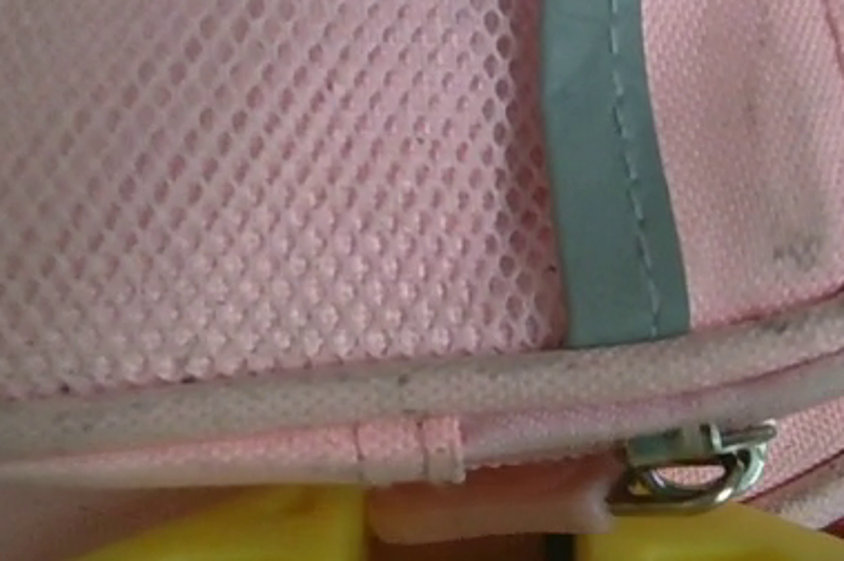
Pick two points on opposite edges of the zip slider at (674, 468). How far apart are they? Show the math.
True size ≈ 1.1 cm
Endpoints: (626, 472), (762, 463)
Size in pixels = √((762 - 626)² + (472 - 463)²) = 136 px
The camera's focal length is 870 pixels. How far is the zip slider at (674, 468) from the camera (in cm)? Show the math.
Depth = focal length · true size / size in pixels = 870 · 1.1 / 136 = 7.0 cm
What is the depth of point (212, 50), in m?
0.071
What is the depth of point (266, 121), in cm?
6.9
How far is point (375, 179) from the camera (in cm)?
6.8
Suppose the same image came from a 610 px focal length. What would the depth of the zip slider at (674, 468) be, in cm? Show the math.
Depth = focal length · true size / size in pixels = 610 · 1.1 / 136 = 4.9 cm
